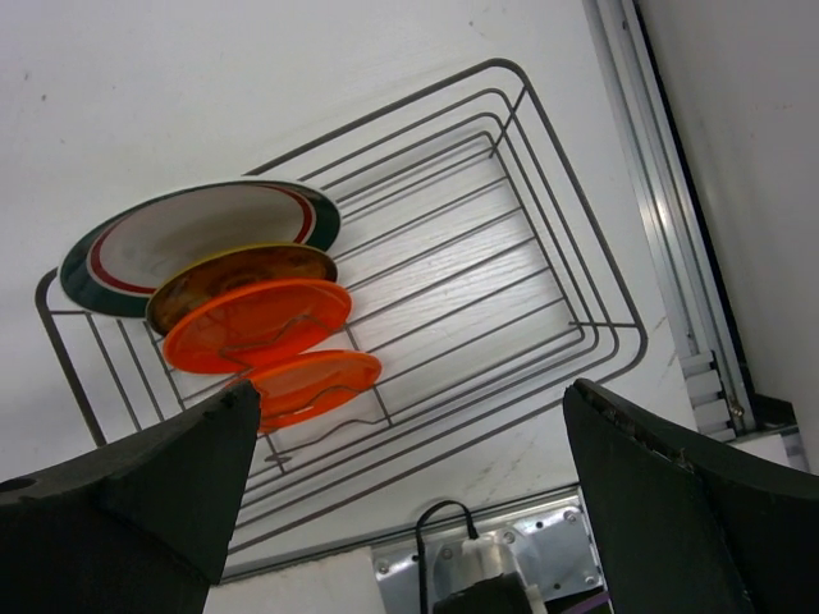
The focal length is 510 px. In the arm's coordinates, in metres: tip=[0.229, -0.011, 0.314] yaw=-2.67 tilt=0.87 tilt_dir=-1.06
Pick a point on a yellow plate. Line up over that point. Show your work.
Yellow plate: pixel (232, 269)
Going straight down, the gripper lands at: (428, 345)
Offset right in the picture ≈ -0.137 m
Offset up in the picture ≈ 0.061 m
Picture right, in the arm's axes = (cos(yaw), sin(yaw)) = (cos(-2.67), sin(-2.67)) = (-0.891, -0.454)
Picture up, in the arm's axes = (-sin(yaw), cos(yaw)) = (0.454, -0.891)
Move = offset right * picture right + offset up * picture up = -0.137 * (-0.891, -0.454) + 0.061 * (0.454, -0.891) = (0.150, 0.008) m
New position = tip + move = (0.229, -0.011) + (0.150, 0.008) = (0.379, -0.003) m
Distance to move = sqrt(0.150^2 + 0.008^2) = 0.150 m
Lined up to begin with (within 0.02 m)? 0.150 >= 0.02, so no
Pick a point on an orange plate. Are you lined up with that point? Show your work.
Orange plate: pixel (262, 322)
Going straight down, the gripper lands at: (428, 345)
Offset right in the picture ≈ -0.134 m
Offset up in the picture ≈ 0.023 m
Picture right, in the arm's axes = (cos(yaw), sin(yaw)) = (cos(-2.67), sin(-2.67)) = (-0.891, -0.454)
Picture up, in the arm's axes = (-sin(yaw), cos(yaw)) = (0.454, -0.891)
Move = offset right * picture right + offset up * picture up = -0.134 * (-0.891, -0.454) + 0.023 * (0.454, -0.891) = (0.130, 0.040) m
New position = tip + move = (0.229, -0.011) + (0.130, 0.040) = (0.359, 0.029) m
Distance to move = sqrt(0.130^2 + 0.040^2) = 0.136 m
Lined up (within 0.02 m)? 0.136 >= 0.02, so no
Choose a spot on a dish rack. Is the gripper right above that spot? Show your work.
Dish rack: pixel (479, 271)
Going straight down, the gripper lands at: (428, 345)
Offset right in the picture ≈ 0.048 m
Offset up in the picture ≈ 0.068 m
Picture right, in the arm's axes = (cos(yaw), sin(yaw)) = (cos(-2.67), sin(-2.67)) = (-0.891, -0.454)
Picture up, in the arm's axes = (-sin(yaw), cos(yaw)) = (0.454, -0.891)
Move = offset right * picture right + offset up * picture up = 0.048 * (-0.891, -0.454) + 0.068 * (0.454, -0.891) = (-0.012, -0.082) m
New position = tip + move = (0.229, -0.011) + (-0.012, -0.082) = (0.217, -0.093) m
Distance to move = sqrt((-0.012)^2 + (-0.082)^2) = 0.083 m
Lined up (within 0.02 m)? 0.083 >= 0.02, so no
